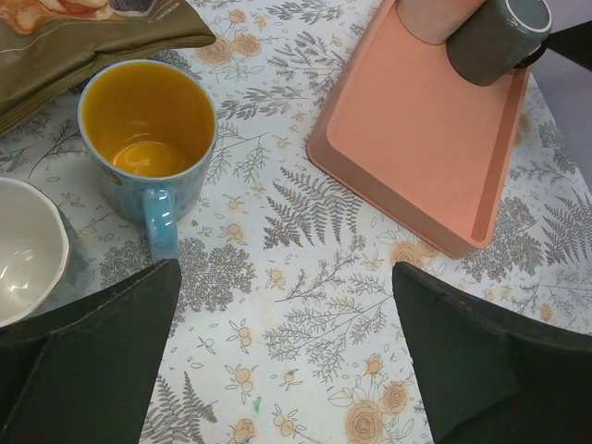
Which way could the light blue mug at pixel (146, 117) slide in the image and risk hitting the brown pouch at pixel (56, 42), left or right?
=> left
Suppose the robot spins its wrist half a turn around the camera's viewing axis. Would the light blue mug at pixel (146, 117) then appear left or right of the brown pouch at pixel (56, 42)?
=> left
